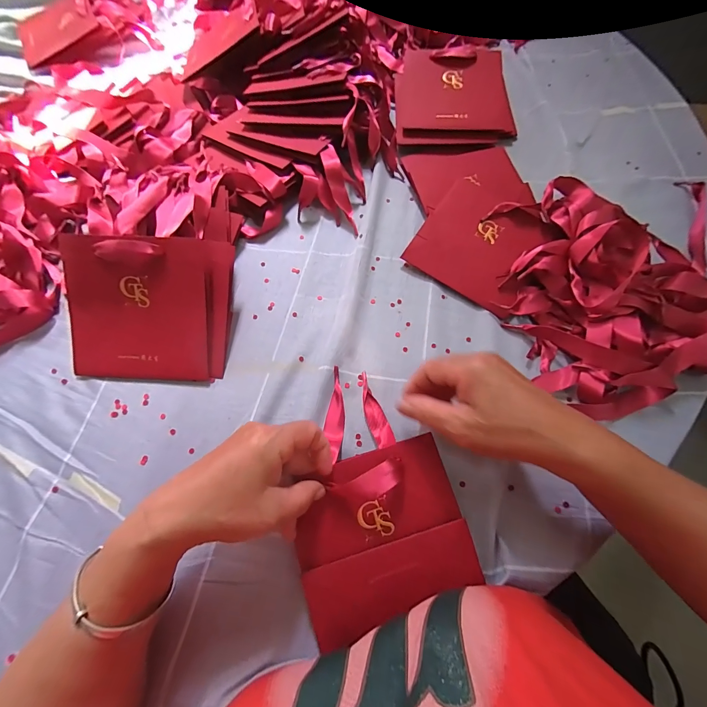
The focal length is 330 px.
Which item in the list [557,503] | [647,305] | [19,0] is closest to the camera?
[557,503]

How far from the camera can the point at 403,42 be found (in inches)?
22.32

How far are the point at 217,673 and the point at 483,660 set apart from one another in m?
0.202

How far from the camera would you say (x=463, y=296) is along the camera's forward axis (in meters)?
0.375

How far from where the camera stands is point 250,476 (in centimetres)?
20.9

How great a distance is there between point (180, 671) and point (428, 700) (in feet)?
0.640

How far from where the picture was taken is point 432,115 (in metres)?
0.470

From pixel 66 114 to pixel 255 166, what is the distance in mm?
304

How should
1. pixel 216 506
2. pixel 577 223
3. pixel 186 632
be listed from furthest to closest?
pixel 577 223 → pixel 186 632 → pixel 216 506

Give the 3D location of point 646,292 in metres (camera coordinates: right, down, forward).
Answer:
(0.293, -0.061, 0.329)

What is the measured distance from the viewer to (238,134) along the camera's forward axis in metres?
0.450

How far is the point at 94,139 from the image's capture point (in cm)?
44.0

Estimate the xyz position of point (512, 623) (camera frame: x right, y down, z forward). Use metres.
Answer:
(0.096, 0.164, 0.199)

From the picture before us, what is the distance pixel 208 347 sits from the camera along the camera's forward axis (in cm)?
33.1

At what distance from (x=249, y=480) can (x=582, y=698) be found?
0.208 m

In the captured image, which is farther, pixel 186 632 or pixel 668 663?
pixel 668 663

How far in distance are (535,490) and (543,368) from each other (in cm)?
12.1

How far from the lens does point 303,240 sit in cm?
41.6

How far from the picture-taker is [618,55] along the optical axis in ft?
2.003

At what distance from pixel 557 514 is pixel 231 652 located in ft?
0.961

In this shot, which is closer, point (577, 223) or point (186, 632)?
point (186, 632)

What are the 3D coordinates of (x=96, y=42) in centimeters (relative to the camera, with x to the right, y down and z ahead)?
(-45.4, -54.7, 57.8)

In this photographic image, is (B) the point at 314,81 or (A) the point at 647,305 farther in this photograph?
(B) the point at 314,81
